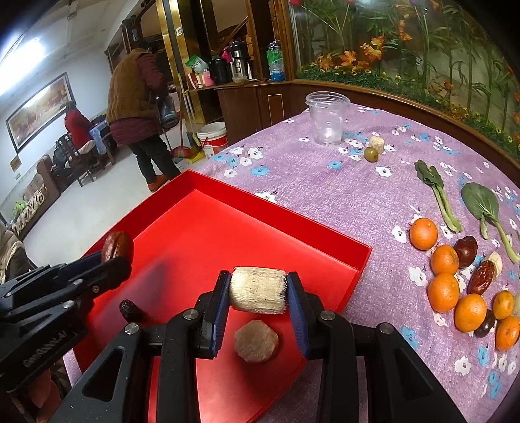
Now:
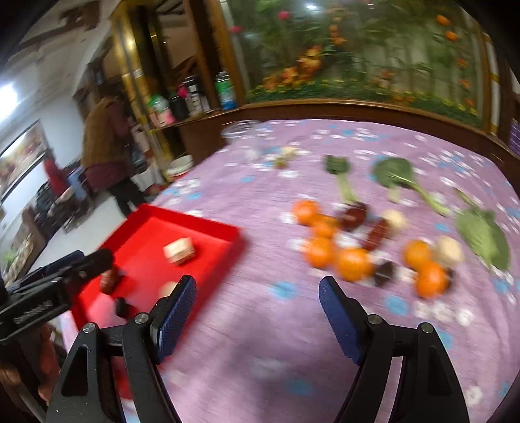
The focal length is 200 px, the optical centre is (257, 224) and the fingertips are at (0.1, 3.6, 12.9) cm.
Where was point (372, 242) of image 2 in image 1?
[481, 287]
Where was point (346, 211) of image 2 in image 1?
[459, 241]
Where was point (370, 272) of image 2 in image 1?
[480, 324]
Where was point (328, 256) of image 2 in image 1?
[455, 302]
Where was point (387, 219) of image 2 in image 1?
[493, 262]
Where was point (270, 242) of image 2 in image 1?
[386, 267]
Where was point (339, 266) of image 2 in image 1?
[459, 314]
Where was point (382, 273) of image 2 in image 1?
[486, 325]
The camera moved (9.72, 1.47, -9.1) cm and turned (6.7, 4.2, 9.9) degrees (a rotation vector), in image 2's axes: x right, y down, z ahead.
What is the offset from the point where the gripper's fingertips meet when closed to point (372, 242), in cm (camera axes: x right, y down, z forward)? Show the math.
Match in image 1: (481, 287)
Lens distortion: too large to triangulate
Depth by eye ≈ 19.2 cm
Right of the camera ≈ 12.7 cm
Down from the camera ≈ 2.0 cm
Offset = (right, down, depth) − fingertips = (12.7, 2.0, 19.2) − (0.1, 3.6, 12.9) = (12.6, -1.6, 6.3) cm
Between the fingers? no
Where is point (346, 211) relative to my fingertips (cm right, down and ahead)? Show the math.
Match in image 1: (459, 241)
Lens distortion: too large to triangulate
Depth by eye ≈ 22.6 cm
Right of the camera ≈ 10.9 cm
Down from the camera ≈ -1.6 cm
Offset = (right, down, depth) − fingertips = (10.9, -1.6, 22.6) − (0.1, 3.6, 12.9) = (10.8, -5.2, 9.7) cm
Between the fingers? no
